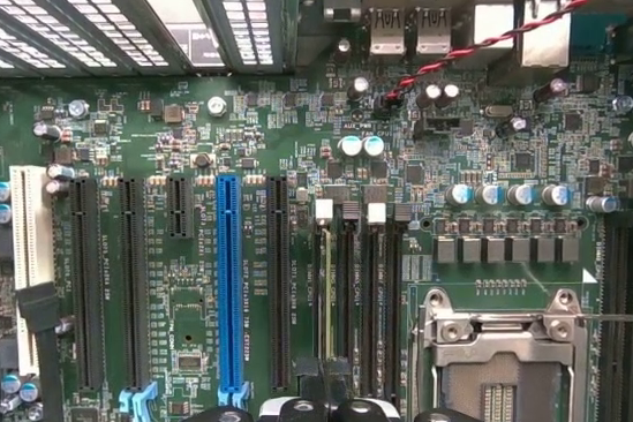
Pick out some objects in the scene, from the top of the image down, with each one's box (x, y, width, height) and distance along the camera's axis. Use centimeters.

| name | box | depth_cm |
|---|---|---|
| silver cylindrical capacitor | [533, 77, 35, 26] | 18.2 |
| silver cylindrical capacitor | [415, 84, 28, 26] | 18.2 |
| silver cylindrical capacitor | [32, 121, 30, 20] | 18.4 |
| silver cylindrical capacitor | [47, 164, 29, 16] | 18.5 |
| white PCI slot | [10, 166, 44, 209] | 18.6 |
| blue PCIe slot | [216, 175, 32, 233] | 19.2 |
| black PCIe slot | [266, 176, 25, 215] | 18.8 |
| black PCIe slot | [70, 178, 34, 212] | 19.4 |
| black PCIe slot | [119, 179, 31, 210] | 19.4 |
| silver cylindrical capacitor | [445, 183, 27, 23] | 18.8 |
| silver cylindrical capacitor | [507, 184, 27, 22] | 18.8 |
| silver cylindrical capacitor | [542, 184, 28, 22] | 18.8 |
| silver cylindrical capacitor | [475, 184, 25, 22] | 18.8 |
| silver cylindrical capacitor | [586, 196, 33, 17] | 19.1 |

